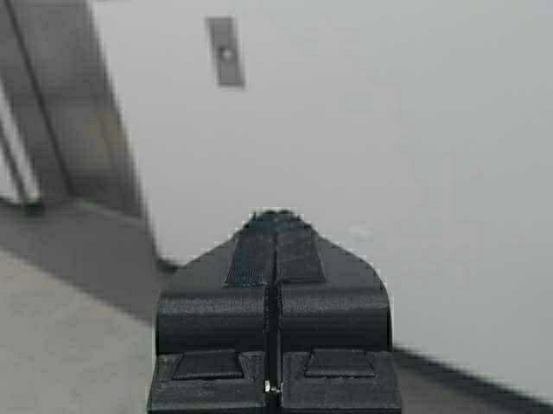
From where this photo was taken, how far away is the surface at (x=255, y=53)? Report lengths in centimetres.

Approximately 137.5 centimetres.

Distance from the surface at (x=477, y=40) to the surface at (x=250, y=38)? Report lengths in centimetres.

Approximately 58.1 centimetres.

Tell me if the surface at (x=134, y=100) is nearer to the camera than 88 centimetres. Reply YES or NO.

NO.

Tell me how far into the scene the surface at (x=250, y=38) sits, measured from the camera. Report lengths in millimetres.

Approximately 1365 millimetres.

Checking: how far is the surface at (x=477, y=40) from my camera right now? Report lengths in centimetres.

Approximately 100.6 centimetres.

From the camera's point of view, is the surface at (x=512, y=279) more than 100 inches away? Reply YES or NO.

NO.

